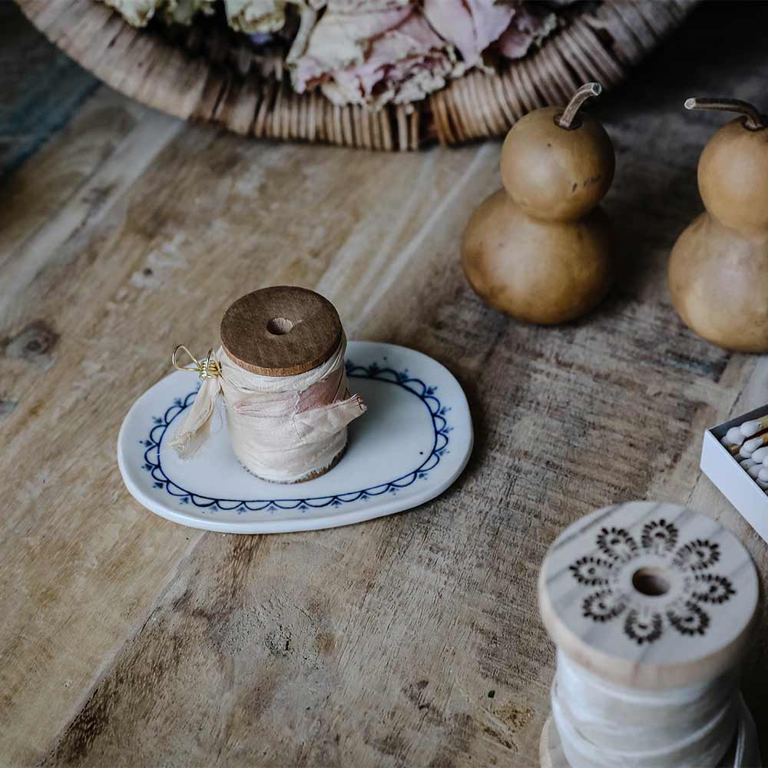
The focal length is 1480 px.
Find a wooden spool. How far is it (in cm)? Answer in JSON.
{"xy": [283, 335], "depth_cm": 45.1}
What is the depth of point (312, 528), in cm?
46.6
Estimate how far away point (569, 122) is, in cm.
48.3
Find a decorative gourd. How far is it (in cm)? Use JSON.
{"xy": [547, 219], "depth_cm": 49.7}
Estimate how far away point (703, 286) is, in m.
0.497
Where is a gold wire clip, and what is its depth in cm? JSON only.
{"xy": [198, 366], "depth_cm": 47.0}
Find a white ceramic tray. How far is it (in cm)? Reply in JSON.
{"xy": [345, 494], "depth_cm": 47.5}
